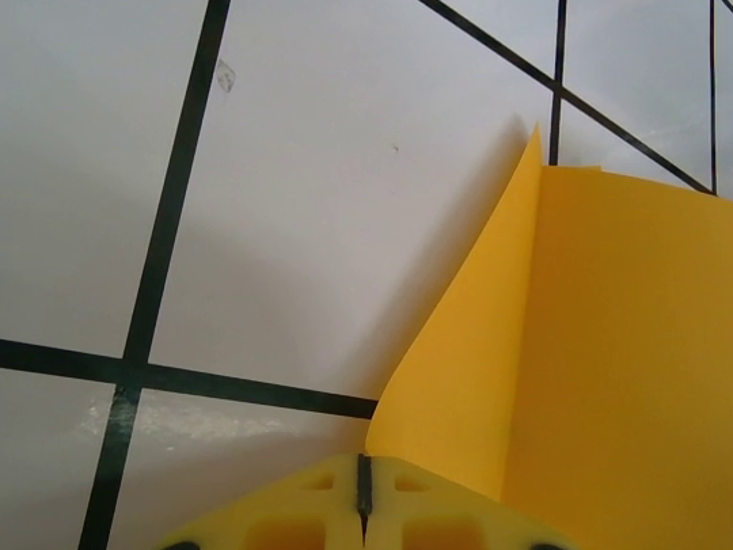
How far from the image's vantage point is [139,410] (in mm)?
84

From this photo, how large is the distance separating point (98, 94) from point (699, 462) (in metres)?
0.132

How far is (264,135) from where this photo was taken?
0.103m

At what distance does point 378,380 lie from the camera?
11.1 cm

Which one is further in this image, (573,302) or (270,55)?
(573,302)

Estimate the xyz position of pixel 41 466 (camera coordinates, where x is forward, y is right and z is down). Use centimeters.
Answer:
(7.6, -4.7, 2.8)

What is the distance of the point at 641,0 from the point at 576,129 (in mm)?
77

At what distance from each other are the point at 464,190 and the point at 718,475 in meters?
0.081

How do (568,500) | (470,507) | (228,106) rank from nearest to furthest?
(470,507) < (228,106) < (568,500)

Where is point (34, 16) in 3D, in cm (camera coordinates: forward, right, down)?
(8.3, -5.2, -4.0)

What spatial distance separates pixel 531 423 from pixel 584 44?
12.2 centimetres

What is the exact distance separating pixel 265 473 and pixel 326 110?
73 mm

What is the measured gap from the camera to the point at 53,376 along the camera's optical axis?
0.256 ft

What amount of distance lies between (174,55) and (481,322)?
86 millimetres

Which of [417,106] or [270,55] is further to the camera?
[417,106]

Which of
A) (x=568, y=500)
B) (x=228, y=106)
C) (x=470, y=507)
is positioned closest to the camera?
(x=470, y=507)

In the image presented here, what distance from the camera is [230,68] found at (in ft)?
0.332

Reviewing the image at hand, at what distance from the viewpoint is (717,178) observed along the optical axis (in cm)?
21.9

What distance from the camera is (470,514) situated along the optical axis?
71mm

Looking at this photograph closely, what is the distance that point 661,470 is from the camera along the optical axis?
4.38 inches

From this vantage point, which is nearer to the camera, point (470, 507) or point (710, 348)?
point (470, 507)

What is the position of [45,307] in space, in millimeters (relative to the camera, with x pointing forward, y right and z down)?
(79, -48, 5)

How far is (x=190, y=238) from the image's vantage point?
0.304ft
